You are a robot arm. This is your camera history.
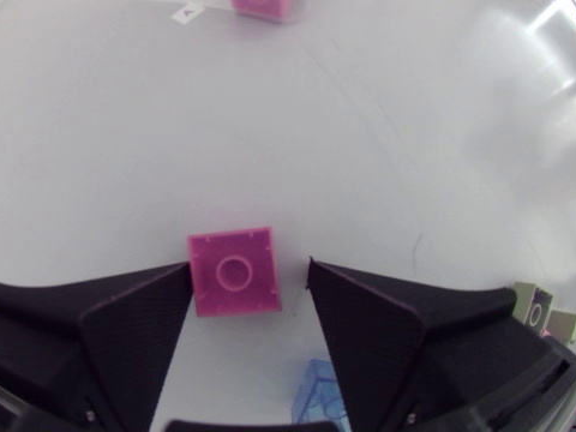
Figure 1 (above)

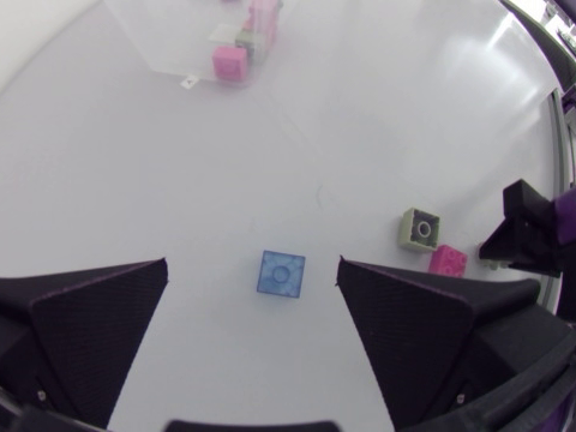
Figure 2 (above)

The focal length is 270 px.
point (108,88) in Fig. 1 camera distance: 119 mm.
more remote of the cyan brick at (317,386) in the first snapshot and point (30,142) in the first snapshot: Point (30,142) in the first snapshot.
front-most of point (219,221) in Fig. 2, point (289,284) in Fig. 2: Point (289,284) in Fig. 2.
